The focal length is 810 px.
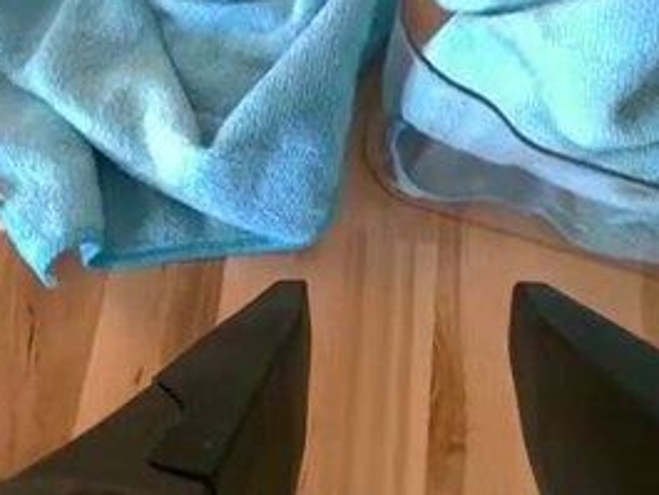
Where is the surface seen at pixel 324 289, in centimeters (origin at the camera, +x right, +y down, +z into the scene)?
(-0.2, 1.7, 33.3)

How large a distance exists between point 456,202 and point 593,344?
266 mm

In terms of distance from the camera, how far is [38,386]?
0.302 metres

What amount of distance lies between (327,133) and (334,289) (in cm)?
6.6

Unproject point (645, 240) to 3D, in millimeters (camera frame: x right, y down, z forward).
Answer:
(131, -3, 331)

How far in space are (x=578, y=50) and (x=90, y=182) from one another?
181 mm

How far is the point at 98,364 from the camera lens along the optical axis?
0.308 metres

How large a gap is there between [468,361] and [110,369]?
14.1 cm

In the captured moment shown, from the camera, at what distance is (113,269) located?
12.64 inches

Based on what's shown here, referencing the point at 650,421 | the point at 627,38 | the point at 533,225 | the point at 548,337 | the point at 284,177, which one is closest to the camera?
the point at 650,421

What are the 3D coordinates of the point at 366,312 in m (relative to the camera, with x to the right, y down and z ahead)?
(0.015, 0.026, 0.332)

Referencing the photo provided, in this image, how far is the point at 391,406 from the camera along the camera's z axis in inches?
12.64

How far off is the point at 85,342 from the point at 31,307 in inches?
0.98

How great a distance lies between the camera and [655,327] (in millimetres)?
351

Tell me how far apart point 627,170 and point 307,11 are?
14.7 centimetres

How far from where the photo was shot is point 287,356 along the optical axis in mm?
85

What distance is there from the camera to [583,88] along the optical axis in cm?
26.6

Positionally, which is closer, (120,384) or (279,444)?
(279,444)

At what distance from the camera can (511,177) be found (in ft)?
1.051

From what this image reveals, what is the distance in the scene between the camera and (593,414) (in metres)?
0.081

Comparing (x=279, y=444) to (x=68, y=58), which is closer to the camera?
(x=279, y=444)

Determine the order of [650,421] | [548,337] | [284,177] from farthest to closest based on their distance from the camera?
[284,177], [548,337], [650,421]
